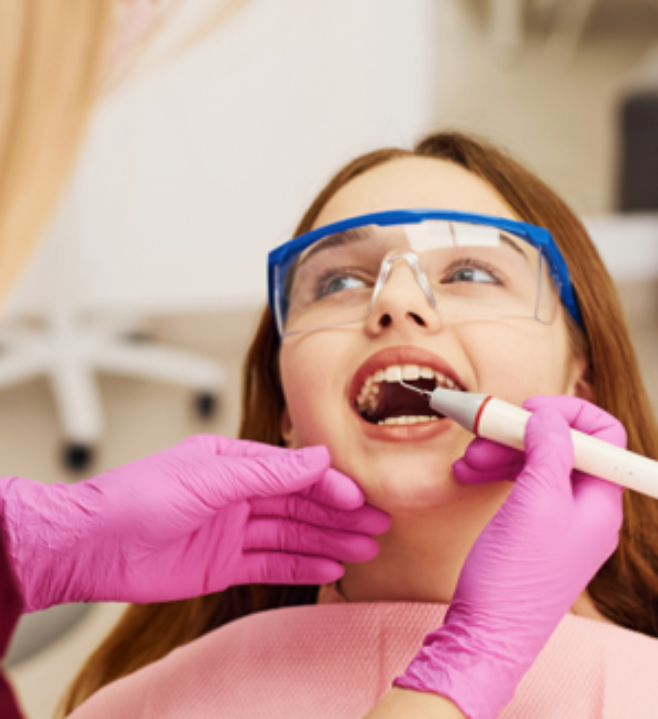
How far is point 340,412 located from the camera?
1239 mm

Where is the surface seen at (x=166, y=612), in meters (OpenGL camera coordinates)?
(-0.17, -0.27, -1.48)

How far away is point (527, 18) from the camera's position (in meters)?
3.68

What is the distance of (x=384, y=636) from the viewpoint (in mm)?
1234

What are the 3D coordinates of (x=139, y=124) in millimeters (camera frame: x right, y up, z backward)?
(-468, 583, -3468)

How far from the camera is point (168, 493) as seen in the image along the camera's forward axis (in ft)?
3.92

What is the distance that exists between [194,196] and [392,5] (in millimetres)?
685

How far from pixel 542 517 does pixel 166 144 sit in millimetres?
2653

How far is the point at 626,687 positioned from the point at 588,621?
73 mm

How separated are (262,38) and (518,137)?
0.78 meters

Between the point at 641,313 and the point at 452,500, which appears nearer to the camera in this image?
the point at 452,500

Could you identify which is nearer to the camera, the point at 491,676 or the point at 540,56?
the point at 491,676

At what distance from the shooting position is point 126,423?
3230 mm

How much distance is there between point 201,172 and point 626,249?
3.71 ft

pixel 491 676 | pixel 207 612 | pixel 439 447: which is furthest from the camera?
pixel 207 612

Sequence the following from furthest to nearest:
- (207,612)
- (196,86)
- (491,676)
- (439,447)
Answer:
(196,86)
(207,612)
(439,447)
(491,676)

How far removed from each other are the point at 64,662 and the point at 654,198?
7.20 ft

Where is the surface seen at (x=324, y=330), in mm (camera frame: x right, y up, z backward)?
(-4, 26, -1273)

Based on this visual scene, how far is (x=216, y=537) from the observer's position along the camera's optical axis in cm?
127

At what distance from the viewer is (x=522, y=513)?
3.31ft

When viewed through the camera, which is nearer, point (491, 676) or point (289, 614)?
point (491, 676)

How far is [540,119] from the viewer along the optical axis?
12.4 ft

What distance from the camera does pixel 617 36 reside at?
3.72m
